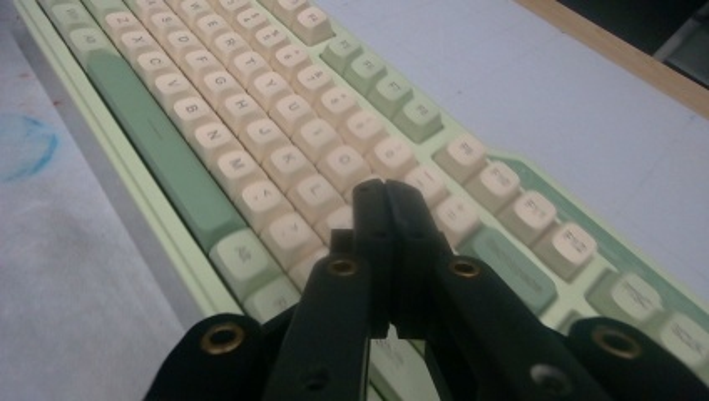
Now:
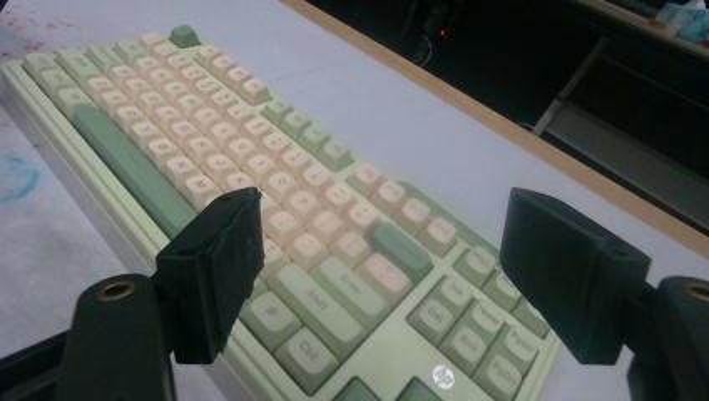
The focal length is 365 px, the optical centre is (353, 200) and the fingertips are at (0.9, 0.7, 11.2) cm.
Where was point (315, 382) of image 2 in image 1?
out of view
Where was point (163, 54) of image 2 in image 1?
out of view
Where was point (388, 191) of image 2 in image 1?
[495, 177]
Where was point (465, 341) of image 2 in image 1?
out of view
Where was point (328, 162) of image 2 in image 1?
[409, 130]
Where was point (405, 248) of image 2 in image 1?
[517, 268]
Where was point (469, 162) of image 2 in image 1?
[596, 121]
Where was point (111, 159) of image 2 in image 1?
[128, 127]
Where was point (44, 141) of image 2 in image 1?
[64, 97]
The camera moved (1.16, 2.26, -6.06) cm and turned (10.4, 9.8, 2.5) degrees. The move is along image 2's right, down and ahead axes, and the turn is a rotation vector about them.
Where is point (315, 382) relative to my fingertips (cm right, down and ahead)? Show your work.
In image 1: out of view, so can't triangulate
Depth ≈ 14.6 cm
Right of the camera = (x - centre x) · depth / focal length = (315 - 353) · 14.6 / 365 = -1.5 cm
Down from the camera = (y - centre y) · depth / focal length = (382 - 200) · 14.6 / 365 = 7.3 cm
From the fingertips = (right, down, depth) - fingertips = (-1.5, 7.3, 14.6) - (0.9, 0.7, 11.2) = (-2.4, 6.6, 3.4) cm
Between the fingers? no
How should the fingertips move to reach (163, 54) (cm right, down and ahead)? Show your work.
In image 1: out of view, so can't triangulate
Depth ≈ 27.1 cm
Right of the camera ≈ -14.3 cm
Down from the camera ≈ -11.0 cm
From the fingertips = (right, down, depth) - fingertips = (-14.3, -11.0, 27.1) - (0.9, 0.7, 11.2) = (-15.2, -11.7, 15.9) cm
Between the fingers? no
